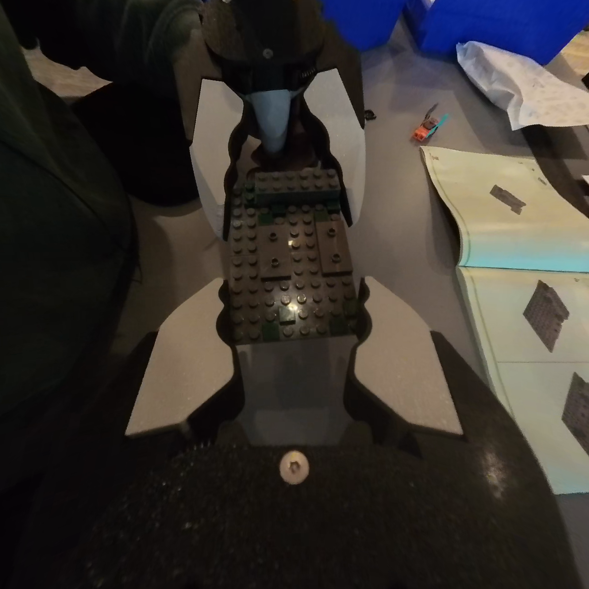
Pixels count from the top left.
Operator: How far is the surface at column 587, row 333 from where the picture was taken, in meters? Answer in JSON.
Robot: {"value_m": 0.250}
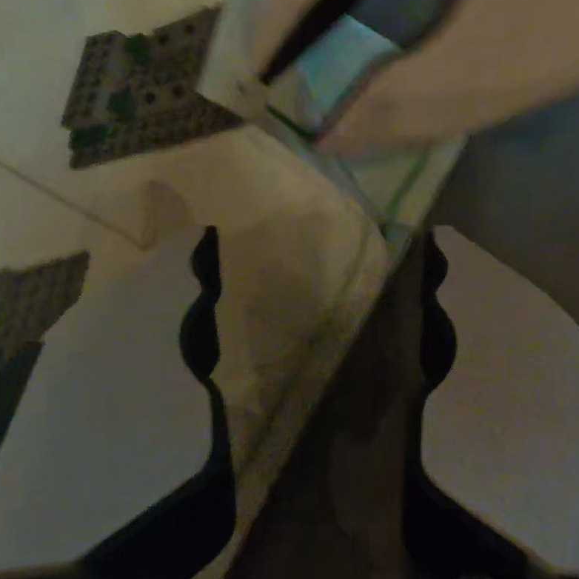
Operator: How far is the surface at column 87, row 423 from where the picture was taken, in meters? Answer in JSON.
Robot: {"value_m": 0.080}
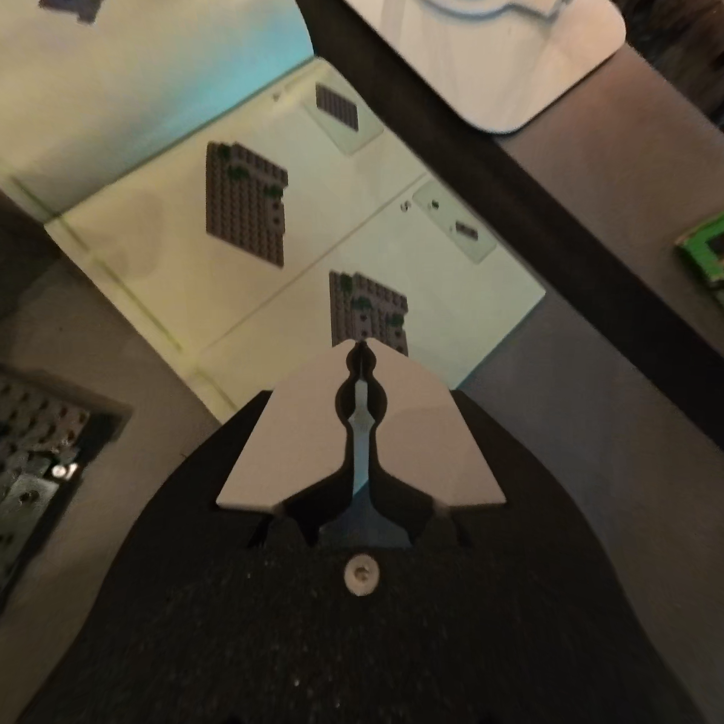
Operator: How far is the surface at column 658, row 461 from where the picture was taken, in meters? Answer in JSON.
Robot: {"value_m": 0.167}
